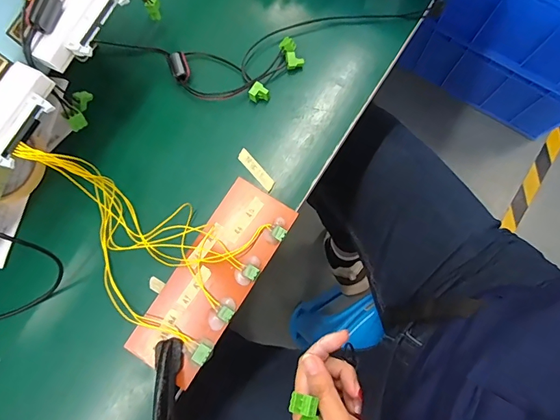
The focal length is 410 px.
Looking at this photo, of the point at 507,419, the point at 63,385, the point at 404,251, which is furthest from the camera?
the point at 404,251

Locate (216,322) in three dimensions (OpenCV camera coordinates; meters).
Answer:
(-0.061, 0.107, 0.384)

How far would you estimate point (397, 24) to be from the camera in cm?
45.7

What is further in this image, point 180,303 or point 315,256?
point 315,256

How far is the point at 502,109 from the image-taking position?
1.16 meters

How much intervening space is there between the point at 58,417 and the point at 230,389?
232 millimetres

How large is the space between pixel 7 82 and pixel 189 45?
0.23 metres

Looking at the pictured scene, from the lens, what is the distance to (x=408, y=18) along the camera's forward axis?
0.45 m

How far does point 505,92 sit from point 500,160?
0.649 ft

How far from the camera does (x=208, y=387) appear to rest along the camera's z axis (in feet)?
1.81

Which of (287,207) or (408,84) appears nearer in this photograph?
(287,207)

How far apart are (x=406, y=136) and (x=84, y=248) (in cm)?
44.3

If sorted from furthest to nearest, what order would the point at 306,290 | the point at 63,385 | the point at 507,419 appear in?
the point at 306,290, the point at 63,385, the point at 507,419

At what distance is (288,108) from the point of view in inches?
17.24

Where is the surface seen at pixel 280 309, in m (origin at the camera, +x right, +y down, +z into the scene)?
(0.003, 0.265, 1.084)

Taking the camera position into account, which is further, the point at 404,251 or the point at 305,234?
the point at 305,234

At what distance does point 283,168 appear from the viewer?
426mm

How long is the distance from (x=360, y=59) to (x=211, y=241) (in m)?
0.26

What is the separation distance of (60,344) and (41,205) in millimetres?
146

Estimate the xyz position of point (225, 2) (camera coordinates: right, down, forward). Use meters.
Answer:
(-0.067, -0.255, 0.499)

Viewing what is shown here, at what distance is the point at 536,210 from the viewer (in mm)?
1076

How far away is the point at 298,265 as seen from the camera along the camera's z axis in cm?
112.4

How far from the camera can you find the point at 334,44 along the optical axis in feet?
1.47
